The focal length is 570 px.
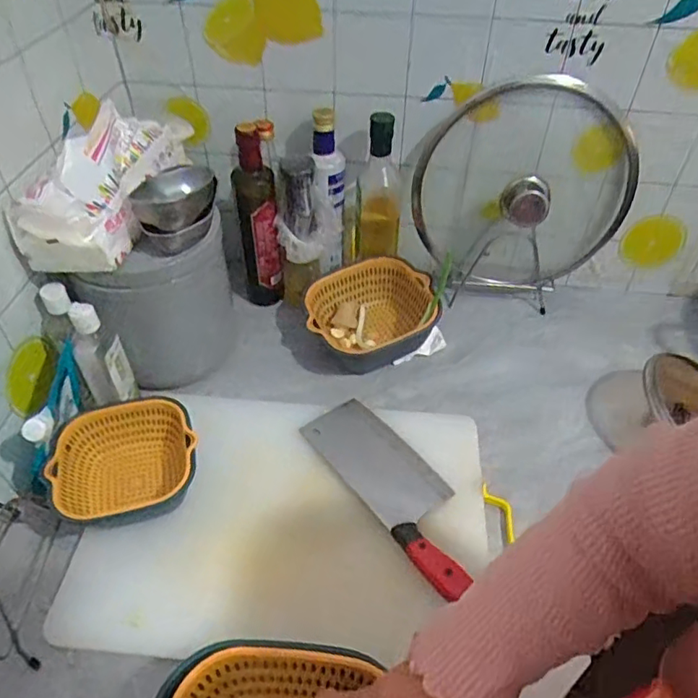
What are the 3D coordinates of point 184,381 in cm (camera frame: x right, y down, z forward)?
(-21.8, 4.4, 75.1)

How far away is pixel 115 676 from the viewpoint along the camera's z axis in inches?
21.20

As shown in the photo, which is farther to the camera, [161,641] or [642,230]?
[642,230]

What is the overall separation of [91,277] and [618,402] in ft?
2.344

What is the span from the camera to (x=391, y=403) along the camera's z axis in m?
0.760

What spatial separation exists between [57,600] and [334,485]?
0.994 feet

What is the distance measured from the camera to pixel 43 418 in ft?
1.866

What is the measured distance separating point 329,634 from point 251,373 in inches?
14.28

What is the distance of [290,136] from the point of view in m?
0.782

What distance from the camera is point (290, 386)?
781 millimetres

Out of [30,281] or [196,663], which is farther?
[30,281]

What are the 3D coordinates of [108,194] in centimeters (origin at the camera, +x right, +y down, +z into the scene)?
(-25.0, -16.1, 59.0)

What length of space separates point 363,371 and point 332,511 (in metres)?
0.225

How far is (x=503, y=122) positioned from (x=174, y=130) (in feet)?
1.429

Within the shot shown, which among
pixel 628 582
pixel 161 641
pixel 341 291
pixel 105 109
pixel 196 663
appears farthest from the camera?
pixel 341 291

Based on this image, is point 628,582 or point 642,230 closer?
point 628,582

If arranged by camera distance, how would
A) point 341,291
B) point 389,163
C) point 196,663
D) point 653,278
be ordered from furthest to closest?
point 653,278 > point 341,291 > point 389,163 > point 196,663

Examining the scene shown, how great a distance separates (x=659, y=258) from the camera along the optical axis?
0.920 metres

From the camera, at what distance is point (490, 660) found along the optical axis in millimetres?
362

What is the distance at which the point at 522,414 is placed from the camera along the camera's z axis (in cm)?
76.8

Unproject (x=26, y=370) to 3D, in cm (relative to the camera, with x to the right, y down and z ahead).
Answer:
(-37.5, 2.5, 65.9)

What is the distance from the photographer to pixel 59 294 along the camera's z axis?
0.642 meters

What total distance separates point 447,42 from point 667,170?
0.377 m
